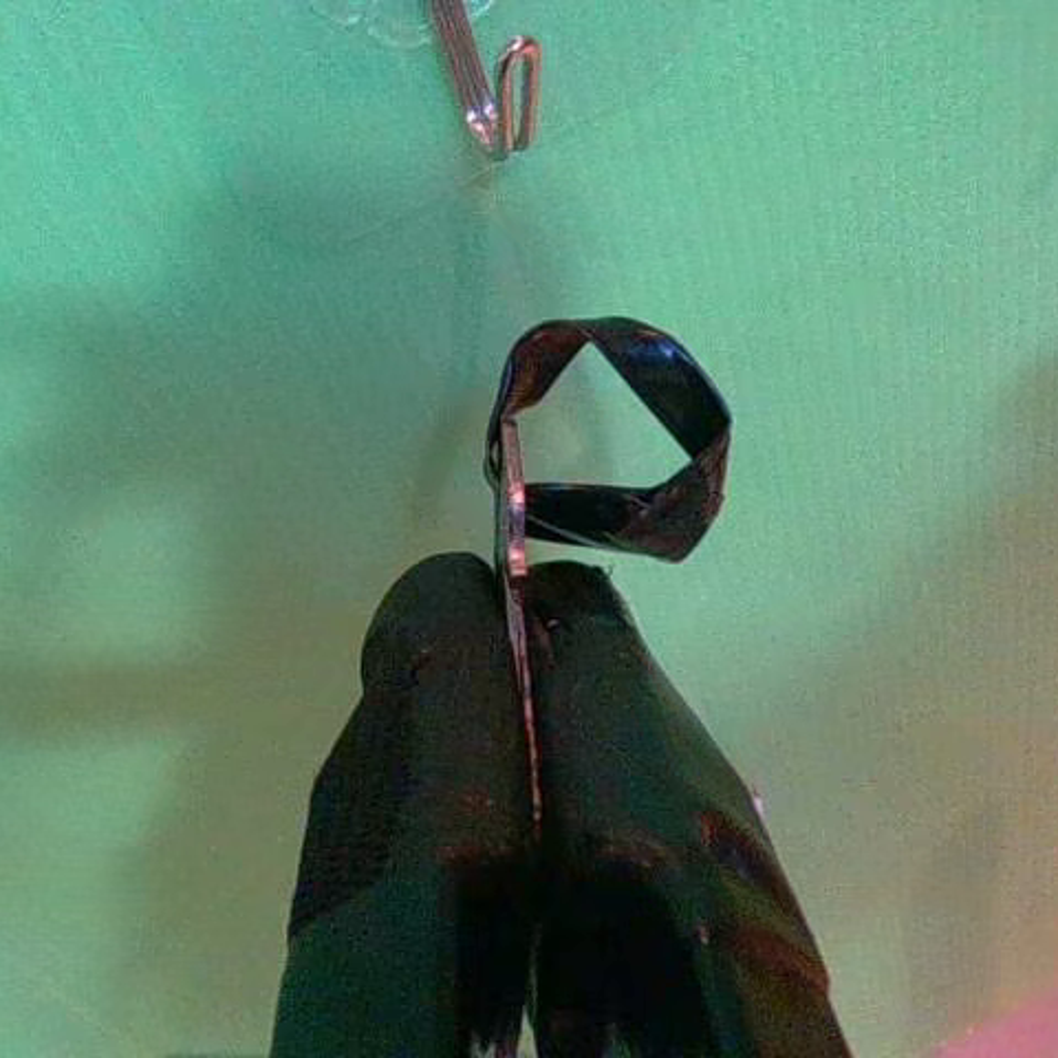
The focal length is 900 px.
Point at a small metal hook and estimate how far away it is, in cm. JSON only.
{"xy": [503, 133], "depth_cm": 10.3}
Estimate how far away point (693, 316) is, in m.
0.121
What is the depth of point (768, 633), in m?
0.156
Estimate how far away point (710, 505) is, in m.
0.109
